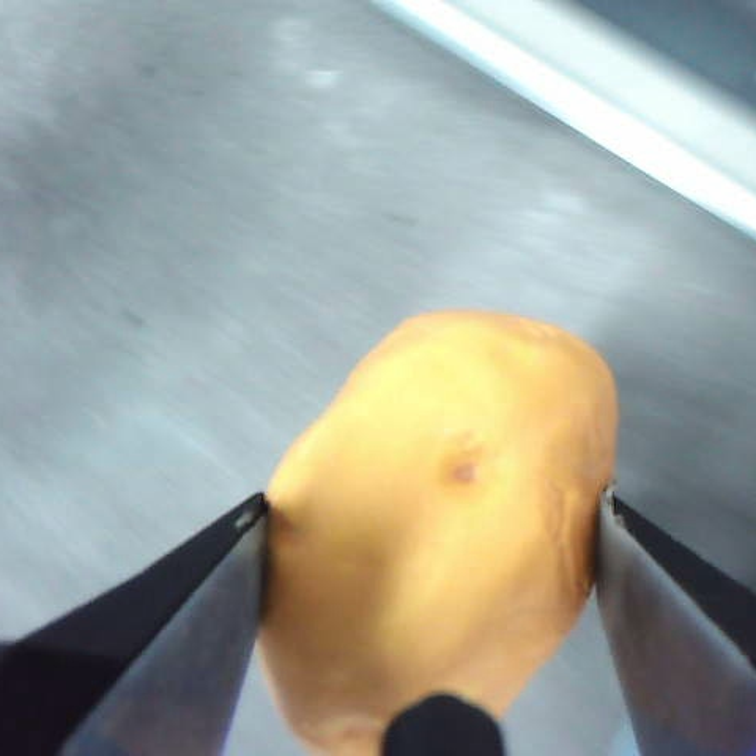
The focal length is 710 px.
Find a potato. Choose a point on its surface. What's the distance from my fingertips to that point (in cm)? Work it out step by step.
Where the fingertips would meet: at (430, 512), depth: about 13.4 cm
Potato: at (435, 503), depth: about 11.5 cm
Forward = object depth - fingertip depth = 11.5 - 13.4 = -1.9 cm
Right of the fingertips: about 0.1 cm
Down from the fingertips: about -0.5 cm
Total distance = sqrt(forward^2 + right^2 + down^2) = sqrt((-1.9)^2 + 0.1^2 + (-0.5)^2) = 2.0 cm
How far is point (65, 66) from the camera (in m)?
0.33
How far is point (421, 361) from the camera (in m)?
0.13
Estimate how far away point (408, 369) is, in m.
0.13
